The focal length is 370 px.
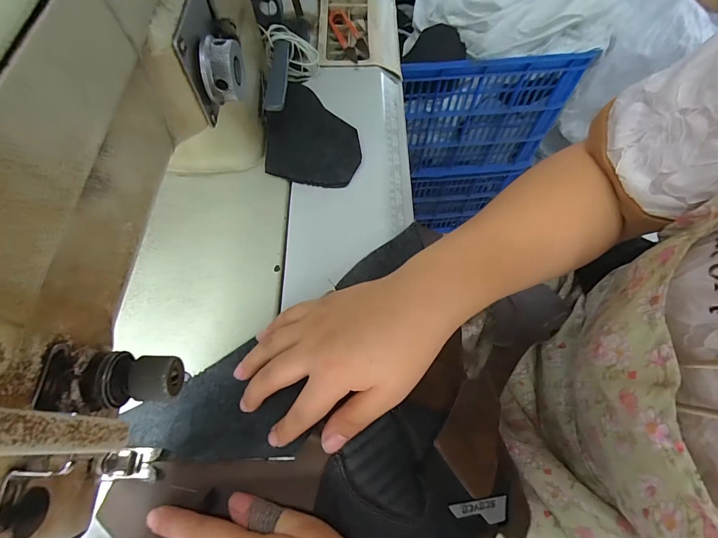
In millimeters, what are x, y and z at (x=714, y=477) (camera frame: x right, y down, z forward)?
(189, 110, 197)

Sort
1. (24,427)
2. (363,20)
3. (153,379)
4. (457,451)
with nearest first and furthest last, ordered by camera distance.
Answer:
(24,427)
(153,379)
(457,451)
(363,20)

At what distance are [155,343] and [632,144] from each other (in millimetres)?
377

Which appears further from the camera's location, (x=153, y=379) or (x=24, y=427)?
(x=153, y=379)

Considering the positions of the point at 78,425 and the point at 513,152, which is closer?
the point at 78,425

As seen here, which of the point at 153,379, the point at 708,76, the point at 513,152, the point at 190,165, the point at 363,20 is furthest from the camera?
the point at 513,152

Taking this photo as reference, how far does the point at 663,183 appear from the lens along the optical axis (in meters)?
0.234

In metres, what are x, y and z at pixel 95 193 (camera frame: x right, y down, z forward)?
(-0.119, -0.034, 0.168)

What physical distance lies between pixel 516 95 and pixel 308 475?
2.467ft

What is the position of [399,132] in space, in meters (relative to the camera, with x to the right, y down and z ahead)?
(0.046, -0.154, 0.417)

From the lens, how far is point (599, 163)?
269 mm

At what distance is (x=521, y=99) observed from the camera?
735 millimetres

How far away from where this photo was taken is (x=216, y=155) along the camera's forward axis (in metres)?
0.363

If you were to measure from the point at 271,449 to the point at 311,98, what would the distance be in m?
0.342

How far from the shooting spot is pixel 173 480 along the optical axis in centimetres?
25.5

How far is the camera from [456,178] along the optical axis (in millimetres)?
911

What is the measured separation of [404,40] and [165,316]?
73.0 centimetres

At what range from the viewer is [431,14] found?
694mm

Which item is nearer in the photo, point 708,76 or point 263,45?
point 708,76

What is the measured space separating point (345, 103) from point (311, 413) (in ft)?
1.040

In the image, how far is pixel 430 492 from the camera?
0.848 feet

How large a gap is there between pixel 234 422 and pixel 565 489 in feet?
0.999

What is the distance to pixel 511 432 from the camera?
1.215 ft
